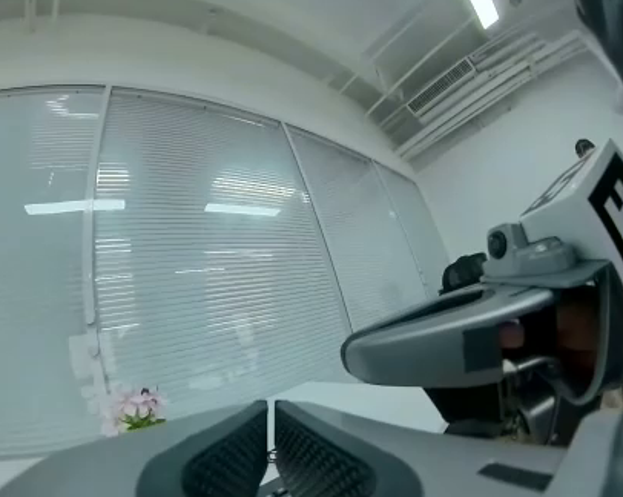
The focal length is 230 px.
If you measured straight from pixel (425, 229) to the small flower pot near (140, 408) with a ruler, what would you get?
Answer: about 257.9 cm
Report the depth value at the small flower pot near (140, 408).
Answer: about 29.8 cm
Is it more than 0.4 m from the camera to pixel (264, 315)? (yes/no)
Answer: yes
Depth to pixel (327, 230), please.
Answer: about 127.5 cm
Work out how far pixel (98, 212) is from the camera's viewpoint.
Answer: about 59.0 cm
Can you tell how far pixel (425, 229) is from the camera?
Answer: about 234.3 cm
